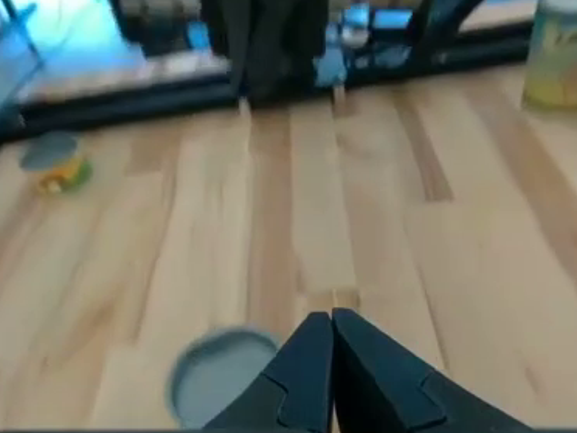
How much farther into the scene does the point at 413,348 lie than the point at 309,385?
(A) 0.237 meters
(B) 0.414 meters
A
How much farther into the scene does the point at 6,70 lie than the point at 180,70?
(A) 1.674 meters
(B) 2.558 meters
(C) 3.907 meters
B
How much farther into the scene does the point at 318,81 lie than the point at 554,138?
(A) 0.114 meters
(B) 0.071 meters
A
Measure the straight-line distance from the point at 309,385 to the point at 529,90.
(A) 0.887 meters
(B) 0.485 meters
B
Could you estimate how far the point at 529,90 is from the camera?
(A) 0.869 meters
(B) 0.262 meters
(C) 1.583 meters
(D) 0.477 meters
D
Give an estimate of the distance between the point at 413,348 and the point at 180,70.
(A) 0.497 meters
(B) 0.991 meters
(C) 0.702 meters
A
The point at 318,81 to the point at 6,70, how far?
(A) 3.327 meters
(B) 4.738 meters
A
